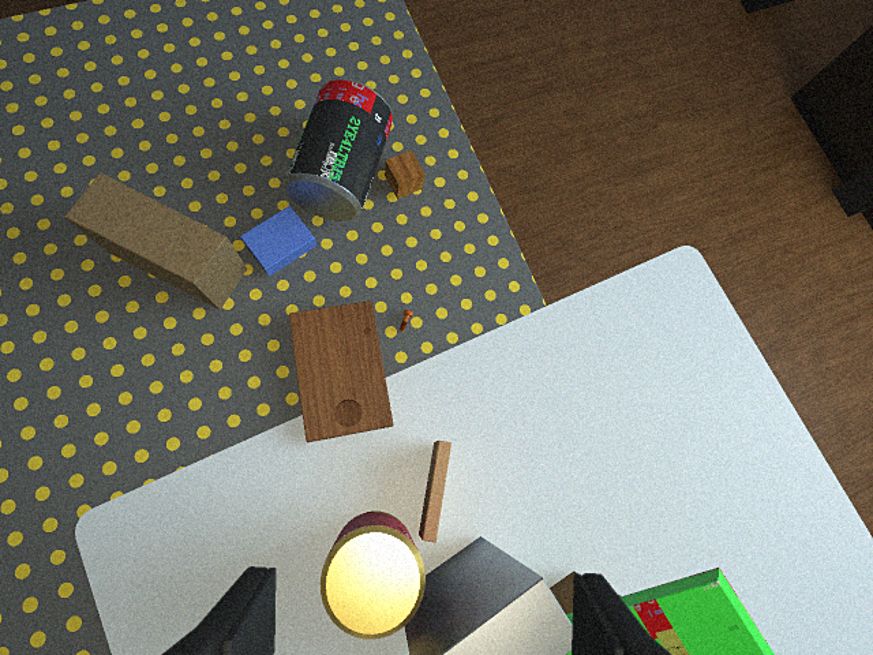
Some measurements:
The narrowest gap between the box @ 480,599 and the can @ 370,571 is 6 mm.
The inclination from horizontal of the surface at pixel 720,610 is 42 deg.
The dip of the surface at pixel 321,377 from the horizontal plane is 0 deg.
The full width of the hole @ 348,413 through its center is 24 mm.
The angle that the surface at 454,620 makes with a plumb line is 0 deg.
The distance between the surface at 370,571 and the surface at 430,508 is 99 mm.
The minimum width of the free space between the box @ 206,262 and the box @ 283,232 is 11 mm.
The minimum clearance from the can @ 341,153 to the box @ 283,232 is 6 mm.
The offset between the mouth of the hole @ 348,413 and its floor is 9 mm.
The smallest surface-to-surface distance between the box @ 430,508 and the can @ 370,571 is 7 mm.
